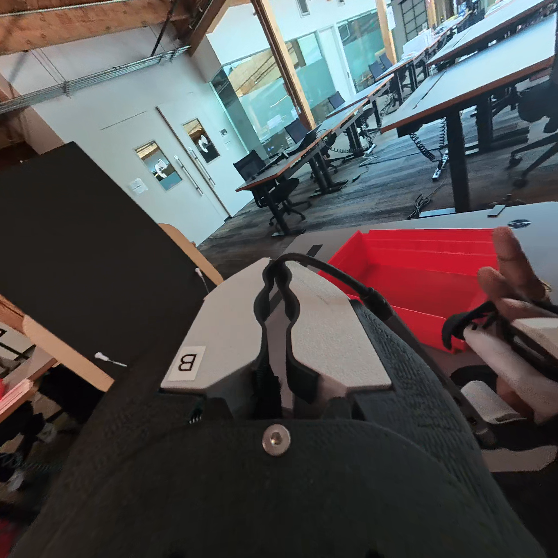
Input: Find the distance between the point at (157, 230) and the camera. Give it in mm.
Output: 552 mm
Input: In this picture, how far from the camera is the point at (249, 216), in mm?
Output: 4764 mm
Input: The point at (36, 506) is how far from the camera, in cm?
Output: 151.7 cm
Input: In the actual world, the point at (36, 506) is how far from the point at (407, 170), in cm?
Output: 428.5 cm
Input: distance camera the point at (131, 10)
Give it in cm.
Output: 345.3 cm
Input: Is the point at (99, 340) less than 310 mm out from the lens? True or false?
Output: false
